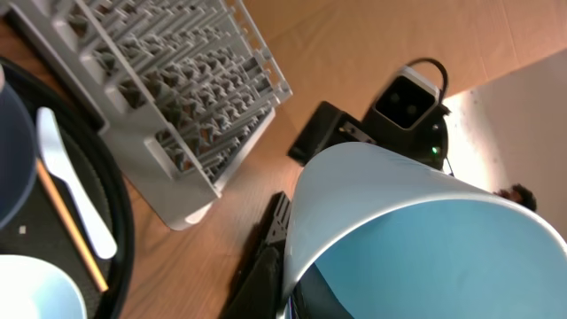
The camera is separated from the spot at pixel (535, 173) by 330.1cm.
The camera is separated from the spot at pixel (101, 72) by 32.0cm.
The camera is separated from the spot at pixel (384, 128) by 27.9cm.
The camera is separated from the spot at pixel (350, 132) by 29.0cm.
The camera is separated from the spot at pixel (521, 261) by 8.3cm.
The camera is separated from the spot at pixel (520, 127) by 315.5cm.
From the lens, the spot at pixel (362, 197) is about 7.7cm away.
